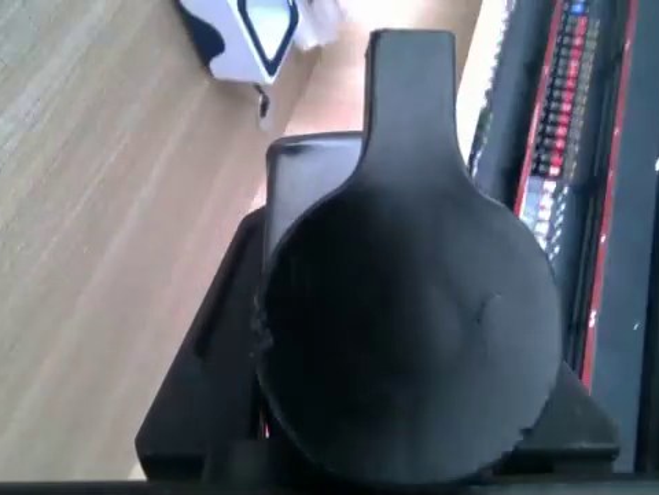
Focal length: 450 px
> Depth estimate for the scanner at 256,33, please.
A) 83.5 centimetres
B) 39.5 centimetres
B) 39.5 centimetres
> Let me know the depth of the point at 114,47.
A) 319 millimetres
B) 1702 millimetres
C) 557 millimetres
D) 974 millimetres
A) 319 millimetres
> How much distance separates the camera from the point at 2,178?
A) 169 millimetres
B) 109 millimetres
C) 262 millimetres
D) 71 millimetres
C) 262 millimetres
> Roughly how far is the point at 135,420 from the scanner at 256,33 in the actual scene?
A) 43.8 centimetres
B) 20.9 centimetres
A) 43.8 centimetres
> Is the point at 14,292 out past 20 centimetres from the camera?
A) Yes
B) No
A) Yes
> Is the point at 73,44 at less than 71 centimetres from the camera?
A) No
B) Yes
B) Yes
